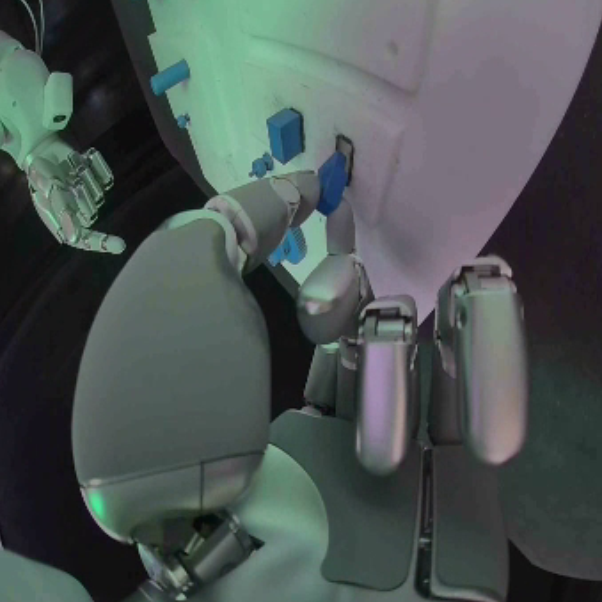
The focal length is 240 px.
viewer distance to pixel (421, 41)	2 inches
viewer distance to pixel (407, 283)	6 inches
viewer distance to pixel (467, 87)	2 inches
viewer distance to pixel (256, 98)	5 inches
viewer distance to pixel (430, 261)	5 inches
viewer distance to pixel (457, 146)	3 inches
